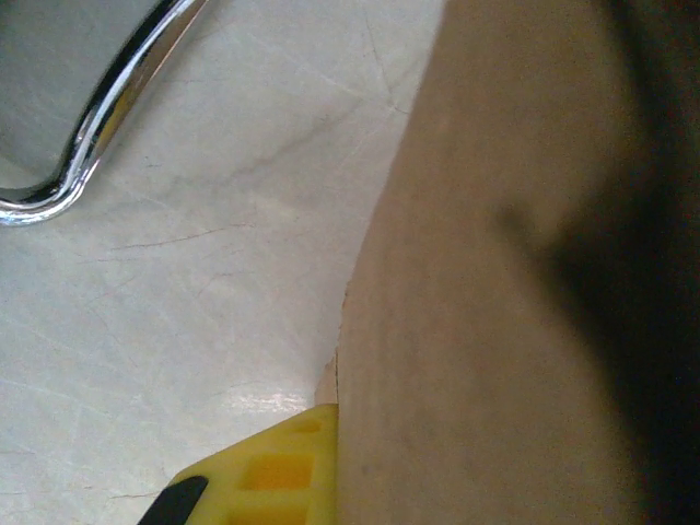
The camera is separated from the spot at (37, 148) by twelve centimetres.
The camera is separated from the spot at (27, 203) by twelve centimetres.
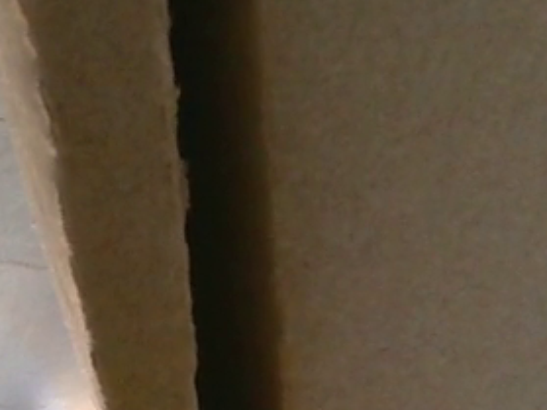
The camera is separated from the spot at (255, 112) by eight centimetres.
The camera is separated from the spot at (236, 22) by seven centimetres.
